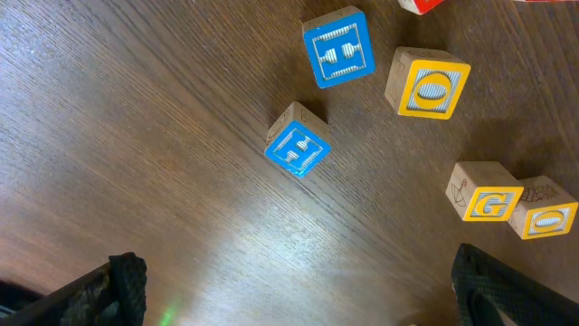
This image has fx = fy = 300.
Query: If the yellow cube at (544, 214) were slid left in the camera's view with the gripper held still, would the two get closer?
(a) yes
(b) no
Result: a
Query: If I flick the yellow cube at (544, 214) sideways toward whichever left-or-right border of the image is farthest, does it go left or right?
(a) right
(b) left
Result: b
